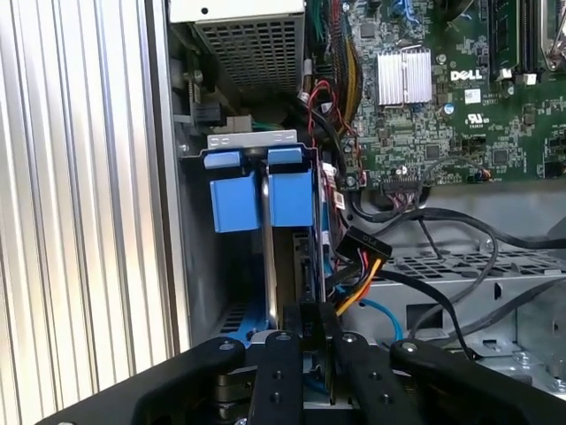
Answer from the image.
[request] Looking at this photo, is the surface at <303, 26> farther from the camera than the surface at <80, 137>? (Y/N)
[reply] N.
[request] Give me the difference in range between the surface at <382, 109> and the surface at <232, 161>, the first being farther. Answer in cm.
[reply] 13.3 cm.
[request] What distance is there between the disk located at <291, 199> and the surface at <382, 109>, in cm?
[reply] 17.4 cm.
